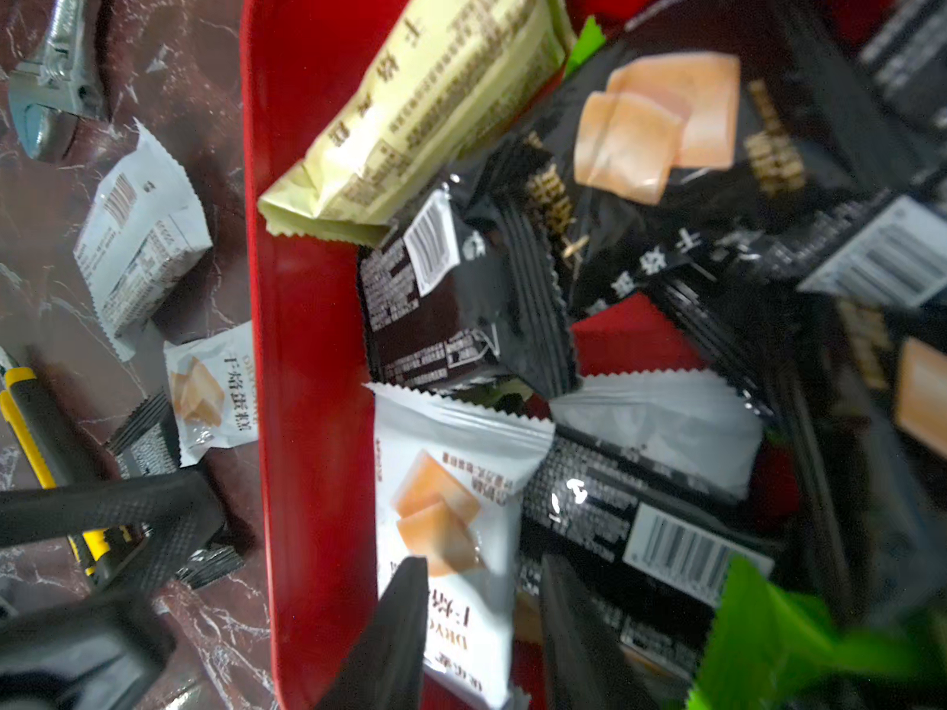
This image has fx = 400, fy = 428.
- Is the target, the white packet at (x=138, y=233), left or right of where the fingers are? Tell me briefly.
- Easy: left.
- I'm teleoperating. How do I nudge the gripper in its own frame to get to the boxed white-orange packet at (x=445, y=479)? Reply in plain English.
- 1.0 cm to the left, 1.6 cm up and 1.3 cm forward, relative to the hand.
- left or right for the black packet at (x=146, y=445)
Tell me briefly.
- Left, that's it.
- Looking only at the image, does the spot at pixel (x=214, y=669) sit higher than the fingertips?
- No.
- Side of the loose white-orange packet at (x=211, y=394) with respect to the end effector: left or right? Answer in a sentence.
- Pretty sure it's left.
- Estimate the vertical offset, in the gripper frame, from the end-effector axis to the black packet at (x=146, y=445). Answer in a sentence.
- The gripper's vertical error to the black packet at (x=146, y=445), expressed in its own frame, is 3.5 cm down.
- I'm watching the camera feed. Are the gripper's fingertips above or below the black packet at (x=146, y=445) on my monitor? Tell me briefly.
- The gripper's fingertips appear below the black packet at (x=146, y=445) in the image.
